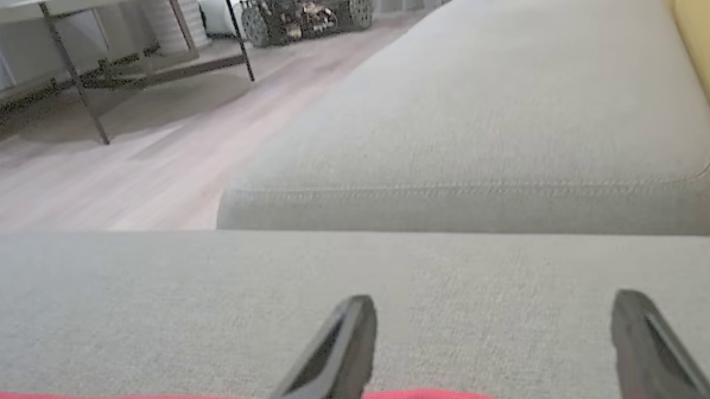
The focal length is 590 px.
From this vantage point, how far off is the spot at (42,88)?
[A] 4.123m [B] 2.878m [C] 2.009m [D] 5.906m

[B]

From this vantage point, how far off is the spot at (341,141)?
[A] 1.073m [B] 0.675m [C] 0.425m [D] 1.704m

[B]

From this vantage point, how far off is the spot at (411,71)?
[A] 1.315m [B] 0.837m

[B]

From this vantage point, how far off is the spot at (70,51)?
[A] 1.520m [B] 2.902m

[B]

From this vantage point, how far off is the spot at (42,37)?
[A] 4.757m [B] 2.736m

[B]

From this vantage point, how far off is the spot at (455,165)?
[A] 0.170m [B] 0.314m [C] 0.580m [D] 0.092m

[C]

